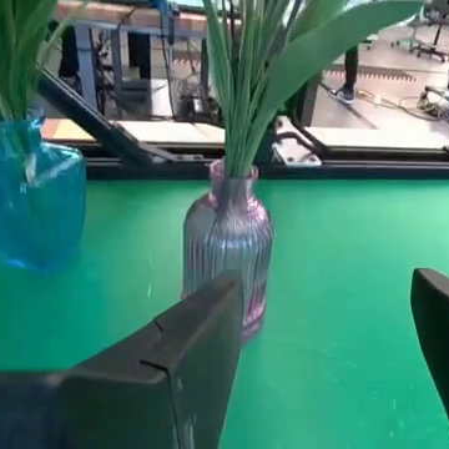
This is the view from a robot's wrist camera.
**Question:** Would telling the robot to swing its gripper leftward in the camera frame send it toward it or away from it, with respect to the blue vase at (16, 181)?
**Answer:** toward it

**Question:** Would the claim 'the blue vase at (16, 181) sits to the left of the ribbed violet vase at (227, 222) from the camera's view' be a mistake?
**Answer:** no

